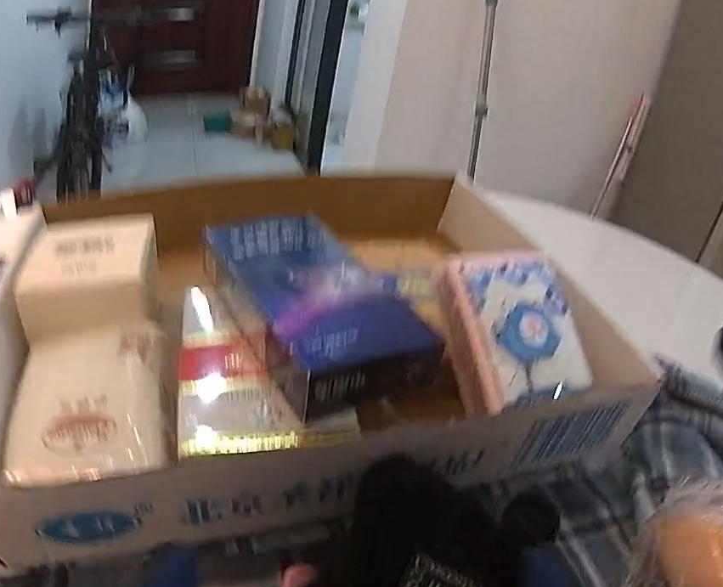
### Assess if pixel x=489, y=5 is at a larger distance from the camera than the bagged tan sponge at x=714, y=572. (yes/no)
Yes

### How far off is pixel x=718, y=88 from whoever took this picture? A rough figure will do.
4 feet

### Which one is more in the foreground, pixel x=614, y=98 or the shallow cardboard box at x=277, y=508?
The shallow cardboard box at x=277, y=508

